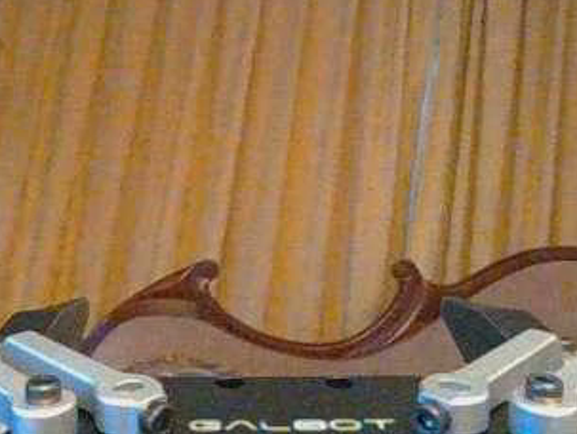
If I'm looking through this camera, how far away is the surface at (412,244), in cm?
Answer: Looks like 269.7 centimeters.
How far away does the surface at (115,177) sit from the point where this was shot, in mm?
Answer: The surface at (115,177) sits about 2557 millimeters away.
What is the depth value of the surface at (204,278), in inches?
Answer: It's roughly 82.1 inches from the lens.
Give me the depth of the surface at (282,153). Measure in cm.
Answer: The depth is 262.9 centimeters.
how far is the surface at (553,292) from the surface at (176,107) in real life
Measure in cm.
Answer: Somewhere around 133.4 centimeters.
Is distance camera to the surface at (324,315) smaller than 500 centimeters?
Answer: yes
